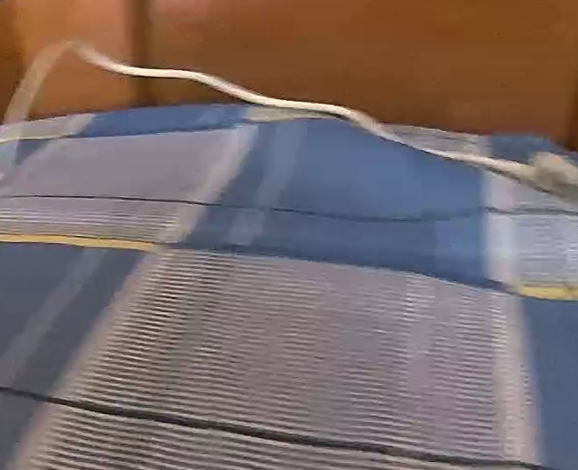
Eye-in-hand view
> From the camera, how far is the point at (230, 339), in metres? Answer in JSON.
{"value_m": 0.226}
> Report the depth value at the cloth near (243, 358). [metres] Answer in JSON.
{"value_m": 0.215}
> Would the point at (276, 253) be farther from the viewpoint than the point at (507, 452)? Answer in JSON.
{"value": true}
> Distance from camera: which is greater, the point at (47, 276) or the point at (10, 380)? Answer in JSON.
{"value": "point at (47, 276)"}
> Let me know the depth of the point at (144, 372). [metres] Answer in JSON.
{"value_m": 0.211}
